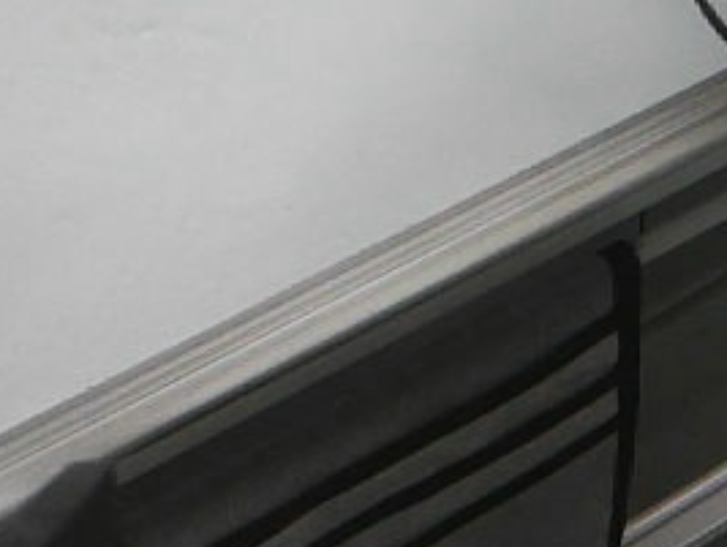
Q1. Distance of the surface at (330,461) relative to the surface at (325,83)?
a. 17.0 centimetres b. 71.3 centimetres c. 34.8 centimetres d. 8.3 centimetres
A1. a

Q2. Estimate the camera's range to the surface at (480,39).
a. 62.3 centimetres b. 34.8 centimetres c. 19.4 centimetres d. 111.5 centimetres
A2. b

Q3. Distance of the surface at (145,300) from the lens?
a. 53.2 centimetres b. 84.0 centimetres c. 33.7 centimetres d. 21.3 centimetres
A3. c

Q4. Can you tell how far the surface at (325,83) is from the camera?
a. 76.7 centimetres b. 50.8 centimetres c. 33.7 centimetres
A4. c

